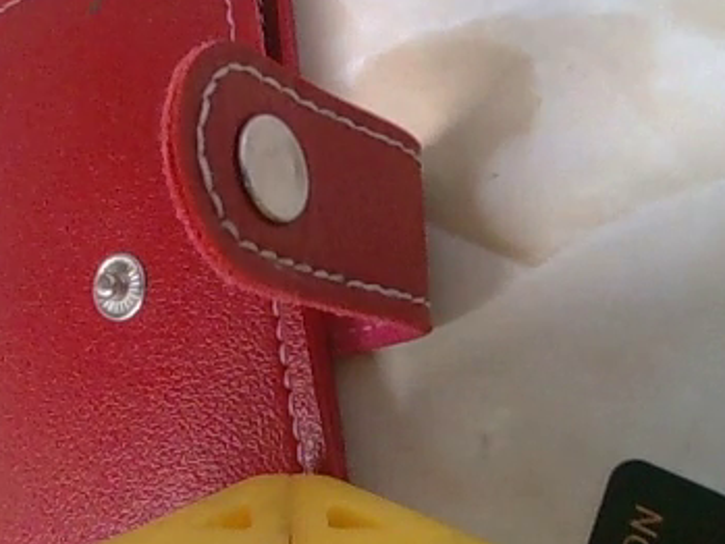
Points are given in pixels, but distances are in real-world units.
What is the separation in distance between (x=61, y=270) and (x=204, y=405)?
0.104ft

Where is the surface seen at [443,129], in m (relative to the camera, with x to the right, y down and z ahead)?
(0.010, -0.018, 0.101)

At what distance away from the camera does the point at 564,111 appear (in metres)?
0.093

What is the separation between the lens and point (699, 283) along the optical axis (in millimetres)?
84

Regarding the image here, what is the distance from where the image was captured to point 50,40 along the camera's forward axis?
0.388ft

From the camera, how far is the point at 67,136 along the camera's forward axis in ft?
0.375

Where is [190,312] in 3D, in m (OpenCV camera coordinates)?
(-0.021, 0.005, 0.101)

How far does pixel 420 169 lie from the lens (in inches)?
3.80

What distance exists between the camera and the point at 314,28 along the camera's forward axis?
0.113 meters

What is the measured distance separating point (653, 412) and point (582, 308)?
12mm

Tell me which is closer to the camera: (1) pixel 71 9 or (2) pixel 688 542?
(2) pixel 688 542

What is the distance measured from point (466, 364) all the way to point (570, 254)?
0.017m

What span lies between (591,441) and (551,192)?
0.088ft

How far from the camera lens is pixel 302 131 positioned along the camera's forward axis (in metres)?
0.077

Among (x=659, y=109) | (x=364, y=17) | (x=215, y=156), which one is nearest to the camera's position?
(x=215, y=156)

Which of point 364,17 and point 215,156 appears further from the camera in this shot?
point 364,17

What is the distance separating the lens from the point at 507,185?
0.314ft

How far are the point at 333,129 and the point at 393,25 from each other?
0.031 meters

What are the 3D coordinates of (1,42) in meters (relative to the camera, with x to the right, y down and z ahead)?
(-0.058, -0.037, 0.125)

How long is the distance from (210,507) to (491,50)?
0.199 ft

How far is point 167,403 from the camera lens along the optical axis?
3.99 inches

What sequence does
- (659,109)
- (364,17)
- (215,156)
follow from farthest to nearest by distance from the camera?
(364,17), (659,109), (215,156)

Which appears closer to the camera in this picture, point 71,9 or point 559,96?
point 559,96
